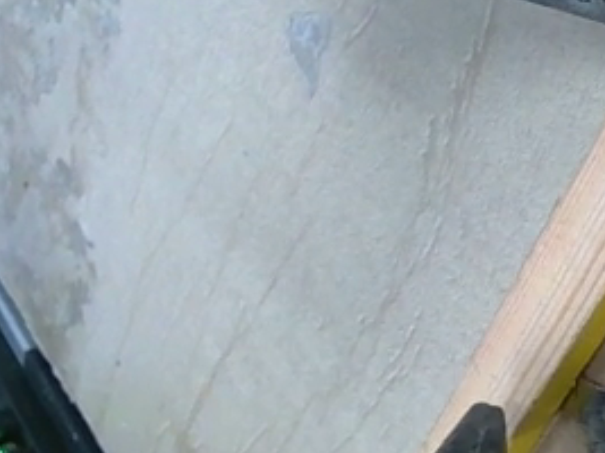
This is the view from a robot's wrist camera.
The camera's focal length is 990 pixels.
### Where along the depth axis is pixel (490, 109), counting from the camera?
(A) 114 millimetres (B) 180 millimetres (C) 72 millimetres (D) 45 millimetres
(B) 180 millimetres

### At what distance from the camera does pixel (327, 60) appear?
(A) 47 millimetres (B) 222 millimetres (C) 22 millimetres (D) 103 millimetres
(B) 222 millimetres

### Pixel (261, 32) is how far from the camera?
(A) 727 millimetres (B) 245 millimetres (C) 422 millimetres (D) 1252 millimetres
(B) 245 millimetres

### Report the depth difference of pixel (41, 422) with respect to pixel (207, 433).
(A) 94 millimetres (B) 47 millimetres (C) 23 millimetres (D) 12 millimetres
(A) 94 millimetres

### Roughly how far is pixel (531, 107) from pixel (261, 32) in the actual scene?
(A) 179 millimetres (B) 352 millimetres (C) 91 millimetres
(C) 91 millimetres

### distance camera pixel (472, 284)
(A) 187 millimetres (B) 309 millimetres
(A) 187 millimetres

